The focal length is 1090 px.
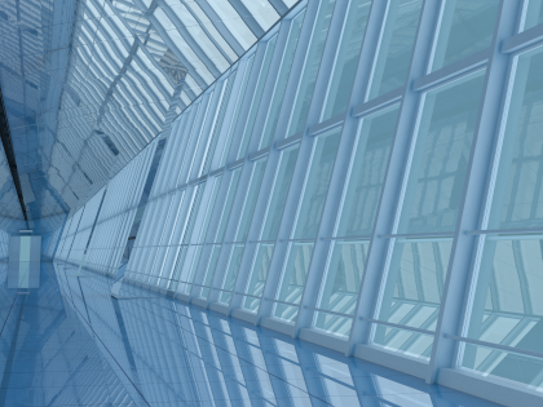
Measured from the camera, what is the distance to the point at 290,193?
13802 millimetres

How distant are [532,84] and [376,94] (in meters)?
6.53

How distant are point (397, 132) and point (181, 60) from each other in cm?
1107

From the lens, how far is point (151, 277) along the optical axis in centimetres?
2195

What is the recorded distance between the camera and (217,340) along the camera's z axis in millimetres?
11543

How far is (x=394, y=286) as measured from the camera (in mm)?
26361

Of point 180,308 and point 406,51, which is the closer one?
point 180,308

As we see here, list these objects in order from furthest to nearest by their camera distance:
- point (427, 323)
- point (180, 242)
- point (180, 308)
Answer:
point (427, 323) > point (180, 242) > point (180, 308)

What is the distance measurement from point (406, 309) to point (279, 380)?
744 inches

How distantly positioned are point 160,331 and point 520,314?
1910cm

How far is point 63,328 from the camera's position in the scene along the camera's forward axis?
44.1ft

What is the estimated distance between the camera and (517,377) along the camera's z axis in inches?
1197

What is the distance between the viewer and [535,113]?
106 feet

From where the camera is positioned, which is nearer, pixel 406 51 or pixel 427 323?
pixel 427 323

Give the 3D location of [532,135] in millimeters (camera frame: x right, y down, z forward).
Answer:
(7357, -1952, 31982)

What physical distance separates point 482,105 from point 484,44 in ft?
81.4

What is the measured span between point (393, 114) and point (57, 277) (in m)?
16.4

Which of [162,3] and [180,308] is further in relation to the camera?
[180,308]

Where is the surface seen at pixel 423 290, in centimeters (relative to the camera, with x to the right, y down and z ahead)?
(349, 185, 2707)

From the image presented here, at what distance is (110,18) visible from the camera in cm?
1494

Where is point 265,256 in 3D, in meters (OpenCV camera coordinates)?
(-0.15, 1.15, 27.18)

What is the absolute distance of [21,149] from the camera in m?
31.7

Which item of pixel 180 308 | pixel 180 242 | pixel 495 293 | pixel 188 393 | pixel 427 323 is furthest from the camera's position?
pixel 495 293
